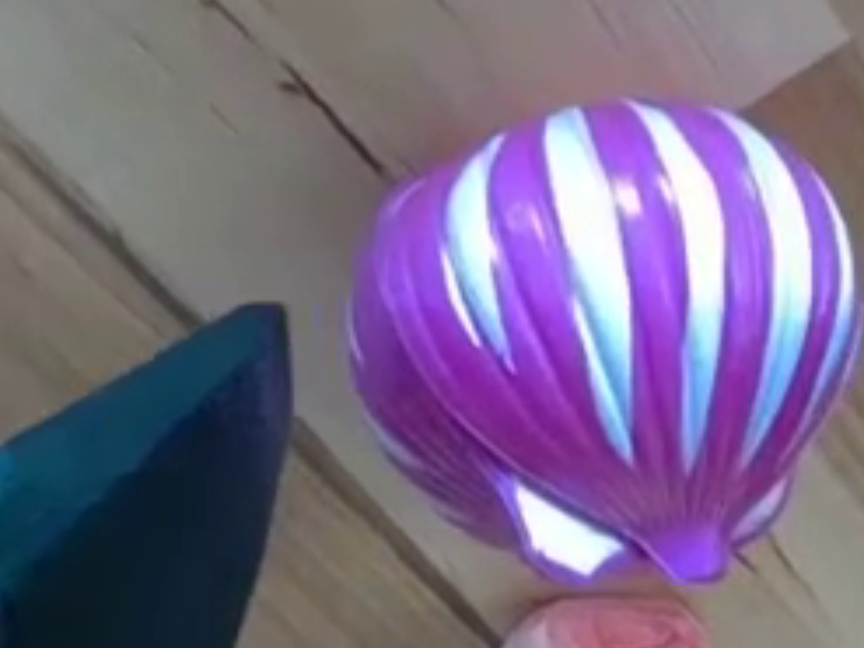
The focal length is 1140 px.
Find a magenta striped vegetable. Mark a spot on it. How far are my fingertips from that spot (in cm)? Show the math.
Where the fingertips would meet: pixel (610, 349), depth ~ 10.9 cm
Magenta striped vegetable: pixel (610, 278), depth ~ 9.8 cm
Ahead = object depth - fingertip depth = 9.8 - 10.9 = -1.1 cm
Right of the fingertips ~ -0.1 cm
Down from the fingertips ~ -0.8 cm
Distance = sqrt(ahead**2 + right**2 + down**2) = sqrt((-1.1)**2 + (-0.1)**2 + (-0.8)**2) = 1.4 cm
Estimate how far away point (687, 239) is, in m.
0.100
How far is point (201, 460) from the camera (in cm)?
8.3
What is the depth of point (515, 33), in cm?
13.6
